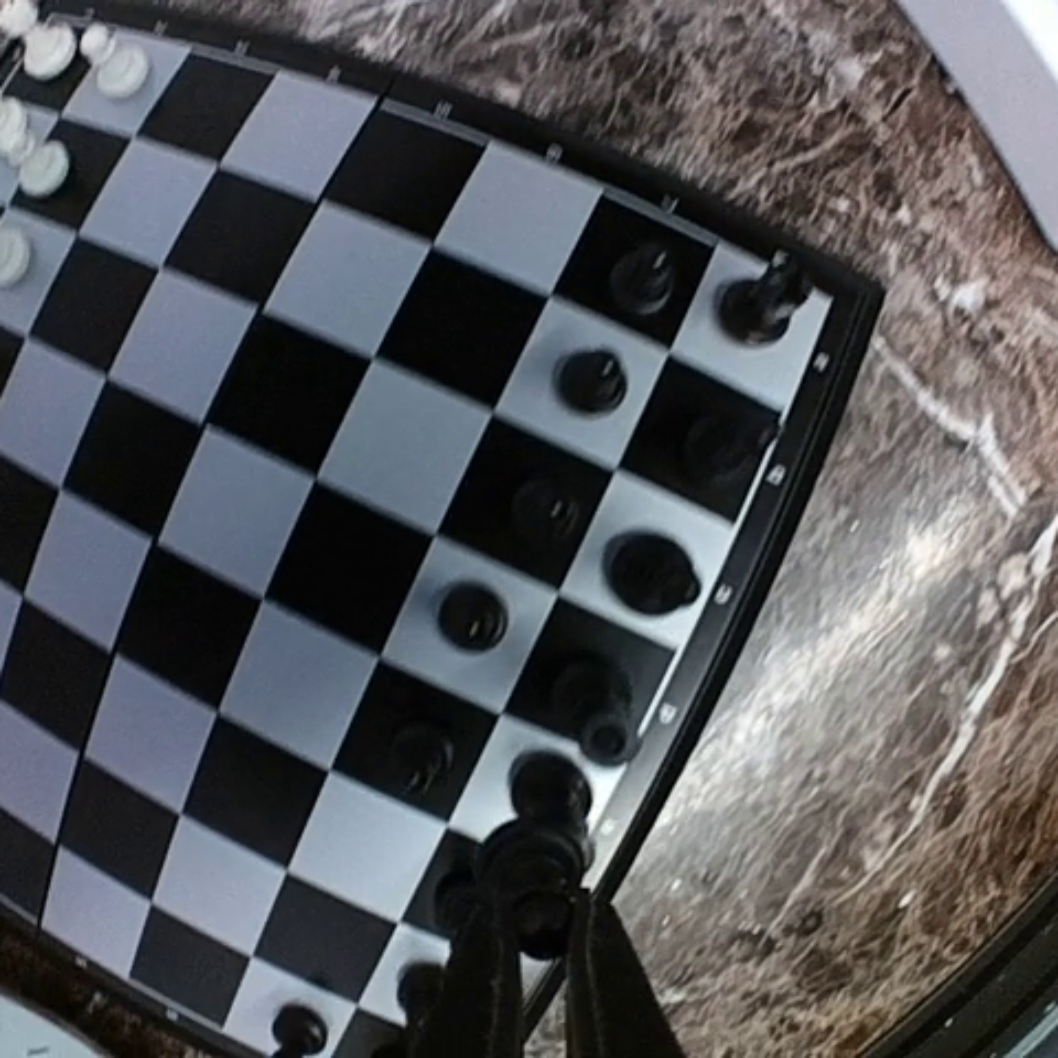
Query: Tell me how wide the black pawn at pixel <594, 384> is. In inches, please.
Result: 0.6 in
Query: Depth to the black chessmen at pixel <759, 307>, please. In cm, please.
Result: 17.0 cm
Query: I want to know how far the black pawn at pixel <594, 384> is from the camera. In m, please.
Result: 0.170 m
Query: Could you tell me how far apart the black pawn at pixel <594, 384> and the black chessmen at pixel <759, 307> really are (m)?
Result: 0.045 m
